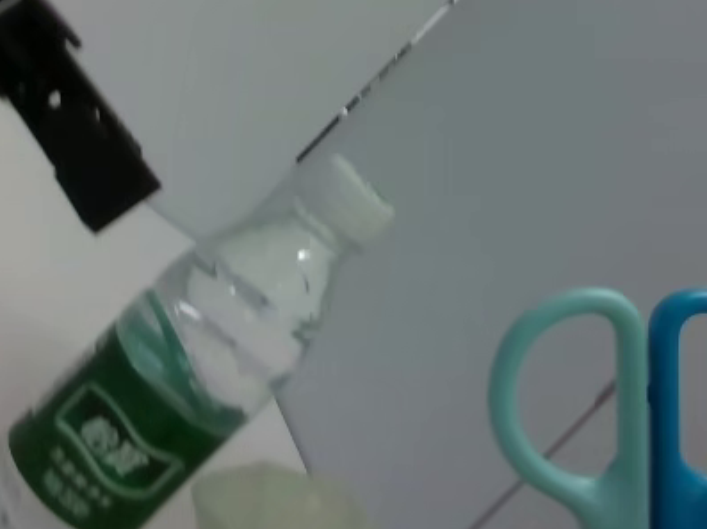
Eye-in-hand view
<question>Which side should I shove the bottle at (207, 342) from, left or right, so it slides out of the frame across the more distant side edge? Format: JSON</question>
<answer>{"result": "left"}</answer>
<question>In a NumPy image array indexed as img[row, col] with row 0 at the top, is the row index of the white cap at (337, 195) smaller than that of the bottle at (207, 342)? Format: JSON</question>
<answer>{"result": "yes"}</answer>
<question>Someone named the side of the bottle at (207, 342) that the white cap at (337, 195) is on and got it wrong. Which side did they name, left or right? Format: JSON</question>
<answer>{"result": "left"}</answer>
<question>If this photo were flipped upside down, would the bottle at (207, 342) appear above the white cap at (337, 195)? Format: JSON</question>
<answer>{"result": "yes"}</answer>
